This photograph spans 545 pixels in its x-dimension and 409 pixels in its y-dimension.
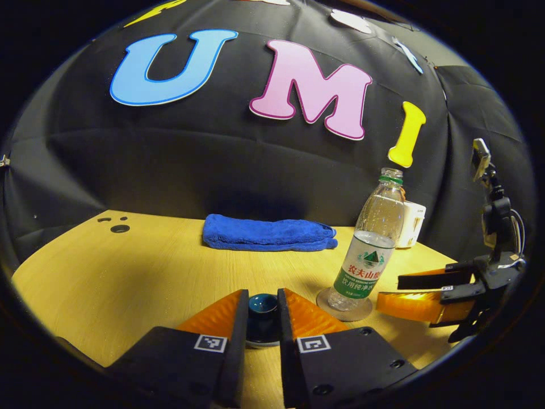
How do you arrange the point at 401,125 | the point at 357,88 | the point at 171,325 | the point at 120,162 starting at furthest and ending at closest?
the point at 401,125
the point at 357,88
the point at 120,162
the point at 171,325

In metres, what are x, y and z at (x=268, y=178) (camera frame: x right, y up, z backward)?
(-0.010, 0.078, -0.487)

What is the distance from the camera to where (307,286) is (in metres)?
0.282

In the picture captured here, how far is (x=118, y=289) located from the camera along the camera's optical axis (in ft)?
0.542

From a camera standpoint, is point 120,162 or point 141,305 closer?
point 141,305

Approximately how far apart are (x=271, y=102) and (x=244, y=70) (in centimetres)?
12.5

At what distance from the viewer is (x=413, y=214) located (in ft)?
1.419

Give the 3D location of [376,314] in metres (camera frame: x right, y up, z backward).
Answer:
(0.160, -0.185, -0.194)

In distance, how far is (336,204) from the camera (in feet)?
1.909

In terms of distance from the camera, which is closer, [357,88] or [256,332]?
[256,332]

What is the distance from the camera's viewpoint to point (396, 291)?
253 millimetres

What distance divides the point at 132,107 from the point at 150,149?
14.5cm

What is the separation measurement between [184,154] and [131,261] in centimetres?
30.4

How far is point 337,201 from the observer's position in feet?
1.896

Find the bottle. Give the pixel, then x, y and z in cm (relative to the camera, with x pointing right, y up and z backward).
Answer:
(369, 250), at (11.4, -5.9, -18.7)

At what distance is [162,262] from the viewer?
0.917 ft

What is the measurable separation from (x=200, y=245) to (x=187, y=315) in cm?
22.3

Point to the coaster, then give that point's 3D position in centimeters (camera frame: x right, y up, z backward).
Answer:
(330, 304), at (8.6, -16.3, -22.1)

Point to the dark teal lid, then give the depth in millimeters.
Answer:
[263,307], 120 millimeters

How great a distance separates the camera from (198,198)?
1.576ft
